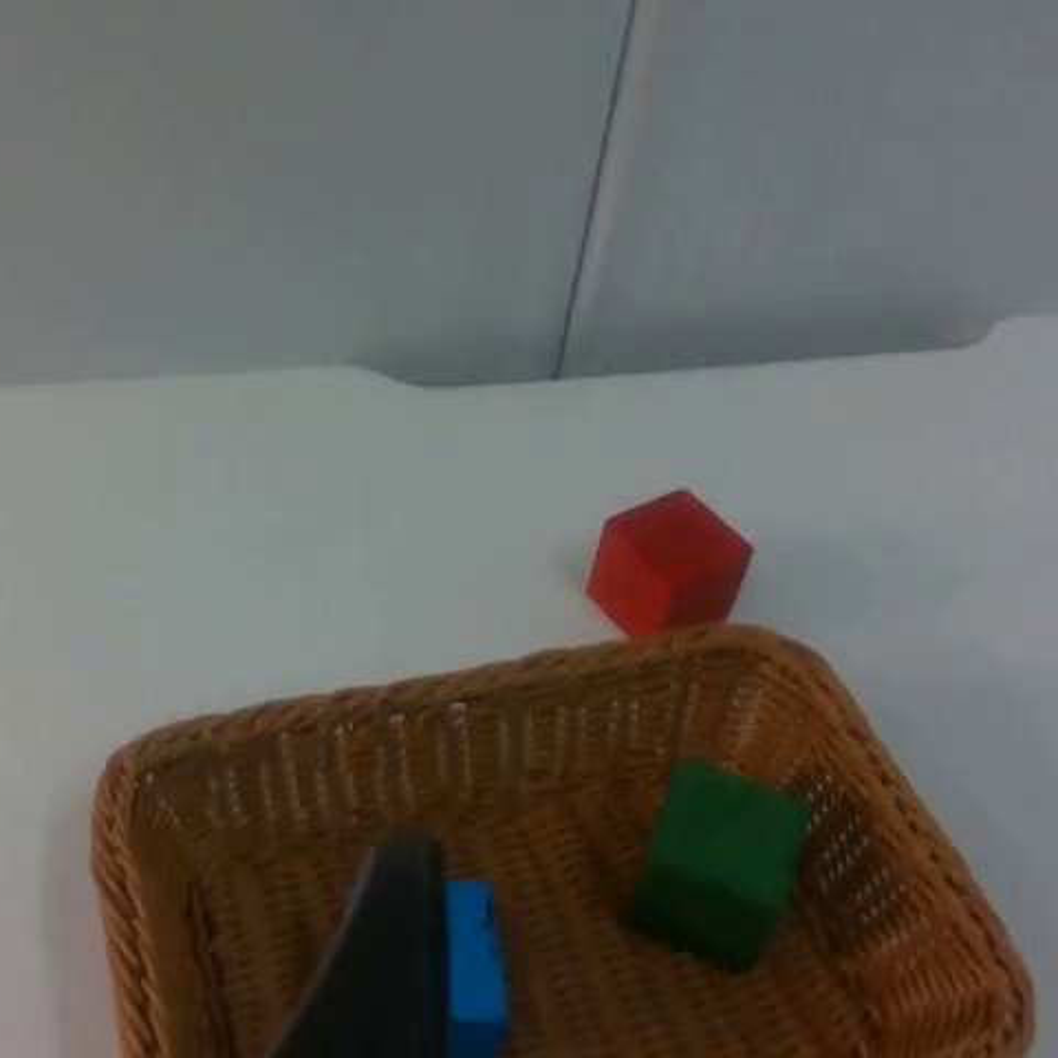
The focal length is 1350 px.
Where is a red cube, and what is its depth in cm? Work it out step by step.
Pixel: (668, 567)
Endpoints: (618, 623), (714, 514)
Apparent span = √((714 - 618)² + (623 - 514)²) = 145 px
Actual span ≈ 6.7 cm
Distance from the camera = focal length · actual span / apparent span = 1350 · 6.7 / 145 = 62.4 cm
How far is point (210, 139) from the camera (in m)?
0.661
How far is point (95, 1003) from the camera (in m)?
0.489
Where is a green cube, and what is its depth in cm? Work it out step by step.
Pixel: (728, 838)
Endpoints: (688, 950), (753, 783)
Apparent span = √((753 - 688)² + (950 - 783)²) = 179 px
Actual span ≈ 6.6 cm
Distance from the camera = focal length · actual span / apparent span = 1350 · 6.6 / 179 = 49.8 cm
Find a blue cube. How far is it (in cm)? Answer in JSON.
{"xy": [477, 1001], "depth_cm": 43.5}
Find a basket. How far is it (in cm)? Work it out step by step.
Pixel: (236, 821)
Endpoints: (93, 841), (948, 841)
Apparent span = 948 - 93 = 855 px
Actual span ≈ 30.1 cm
Distance from the camera = focal length · actual span / apparent span = 1350 · 30.1 / 855 = 47.5 cm
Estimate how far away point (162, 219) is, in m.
0.686
